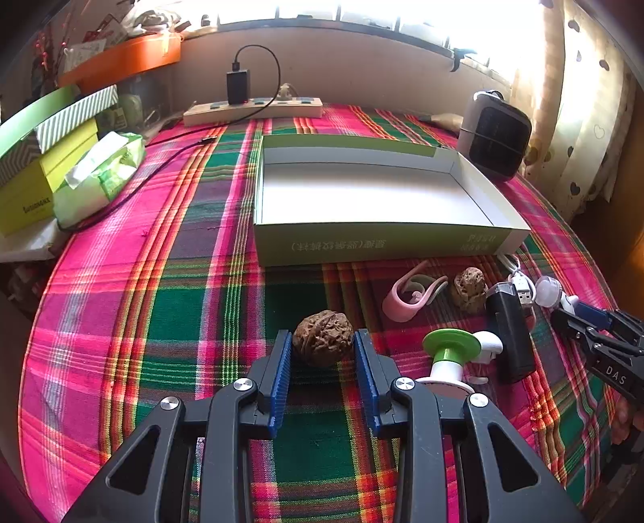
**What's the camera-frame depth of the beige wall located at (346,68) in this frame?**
0.425 m

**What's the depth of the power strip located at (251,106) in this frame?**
0.344 m

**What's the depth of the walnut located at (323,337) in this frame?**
0.109 m

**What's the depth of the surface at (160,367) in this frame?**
0.110 m

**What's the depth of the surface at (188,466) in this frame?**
0.049 m

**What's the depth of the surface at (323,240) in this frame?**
0.146 m

